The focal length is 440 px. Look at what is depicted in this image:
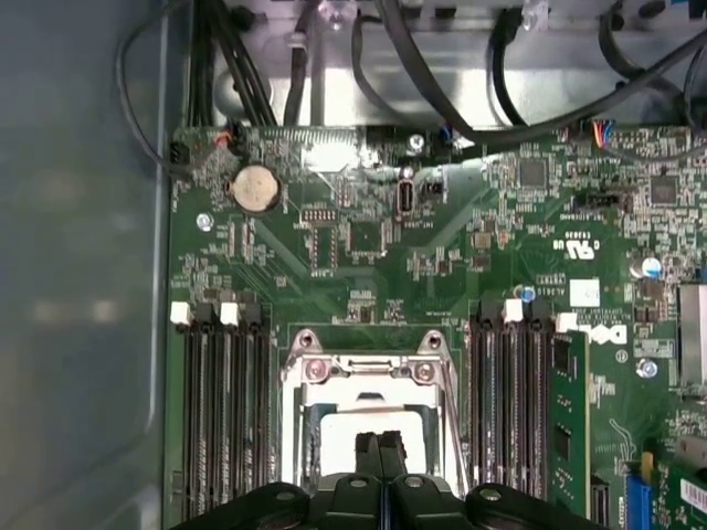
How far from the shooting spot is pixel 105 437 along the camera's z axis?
0.505ft

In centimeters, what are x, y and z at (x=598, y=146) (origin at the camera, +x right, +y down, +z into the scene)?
(11.1, -5.6, 19.6)

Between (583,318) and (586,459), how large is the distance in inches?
2.42

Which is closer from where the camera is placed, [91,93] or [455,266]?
[91,93]

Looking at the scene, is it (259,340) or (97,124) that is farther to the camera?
(259,340)

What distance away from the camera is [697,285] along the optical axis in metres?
0.183

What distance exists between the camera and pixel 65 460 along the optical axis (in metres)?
0.133

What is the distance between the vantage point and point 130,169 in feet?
0.560

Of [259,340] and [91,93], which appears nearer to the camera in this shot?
[91,93]

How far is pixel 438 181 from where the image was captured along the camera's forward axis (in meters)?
0.193

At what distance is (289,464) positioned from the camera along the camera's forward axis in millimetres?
191

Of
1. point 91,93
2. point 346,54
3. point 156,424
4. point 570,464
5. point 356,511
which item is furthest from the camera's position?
point 346,54

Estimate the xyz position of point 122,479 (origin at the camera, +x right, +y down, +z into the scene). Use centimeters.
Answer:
(-8.8, 8.0, 16.5)

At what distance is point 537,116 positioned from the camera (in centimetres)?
21.0

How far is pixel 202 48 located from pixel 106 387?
165 millimetres

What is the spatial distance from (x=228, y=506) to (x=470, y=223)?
0.147 meters

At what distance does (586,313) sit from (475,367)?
0.055 m

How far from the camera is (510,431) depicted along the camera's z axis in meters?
0.188

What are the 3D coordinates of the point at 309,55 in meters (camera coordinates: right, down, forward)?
(-0.021, -0.107, 0.215)

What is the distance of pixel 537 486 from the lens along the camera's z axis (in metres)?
0.187

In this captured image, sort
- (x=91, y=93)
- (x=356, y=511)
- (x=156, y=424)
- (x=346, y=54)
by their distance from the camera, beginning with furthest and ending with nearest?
1. (x=346, y=54)
2. (x=156, y=424)
3. (x=91, y=93)
4. (x=356, y=511)

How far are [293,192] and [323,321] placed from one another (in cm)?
6.0

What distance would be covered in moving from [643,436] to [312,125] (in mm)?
202
